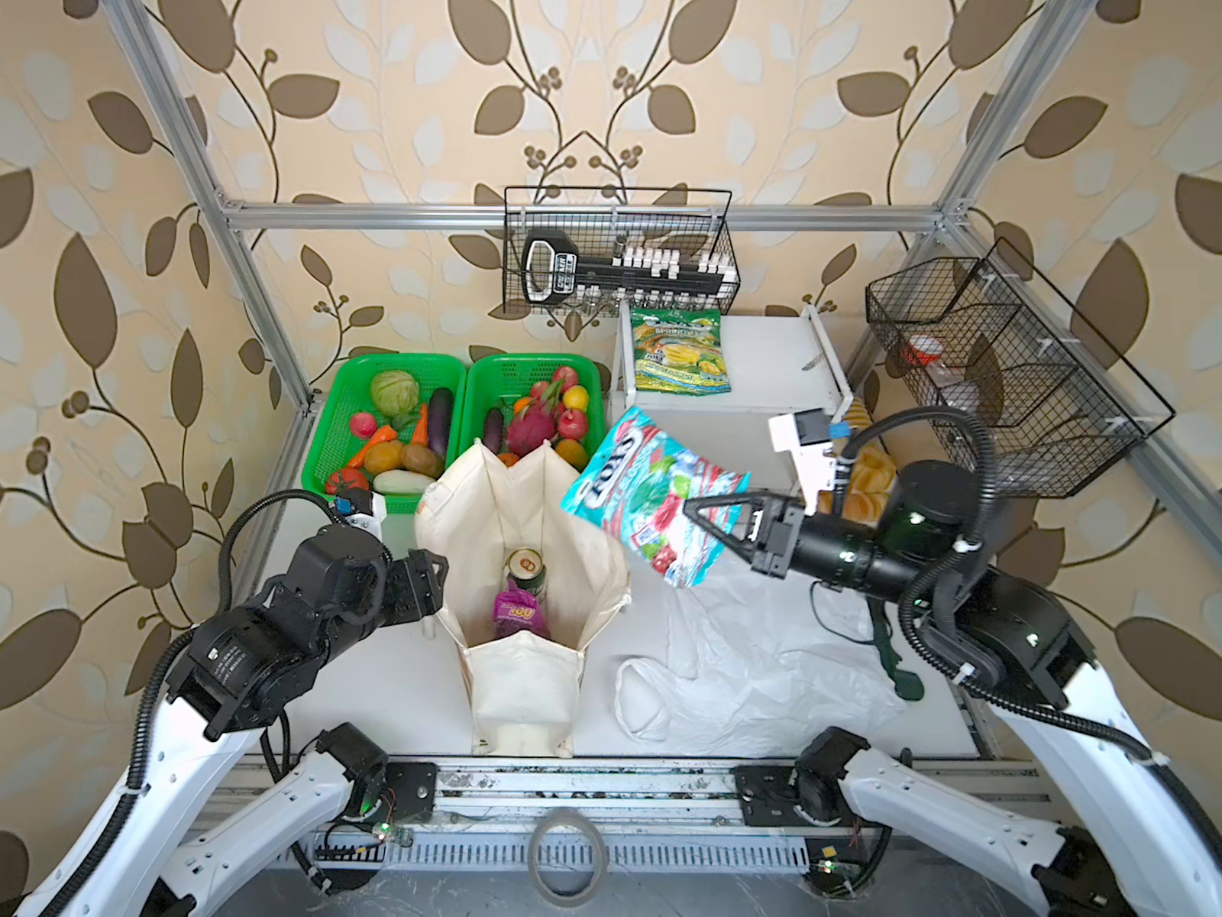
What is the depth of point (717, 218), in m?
0.913
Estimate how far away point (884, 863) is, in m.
0.698
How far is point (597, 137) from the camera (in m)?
0.853
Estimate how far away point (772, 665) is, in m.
0.853
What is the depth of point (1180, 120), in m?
0.603
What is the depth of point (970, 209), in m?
0.894
